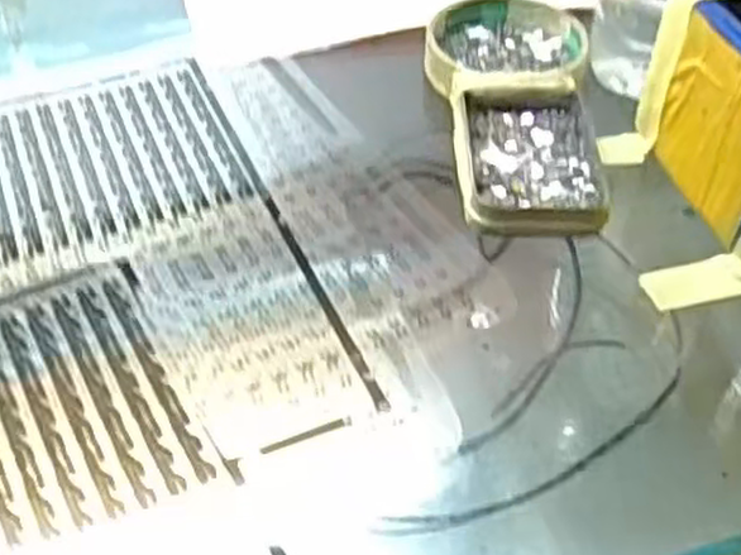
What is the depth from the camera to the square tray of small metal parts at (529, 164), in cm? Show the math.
Opposite edges: (528, 73), (528, 236)
Physical size parallel to the image plane ≈ 7.4 cm
Size in the image = 236 - 73 = 163 px
Focal length ≈ 920 px
Depth = focal length * physical size / size in the image = 920 * 7.4 / 163 = 41.8 cm
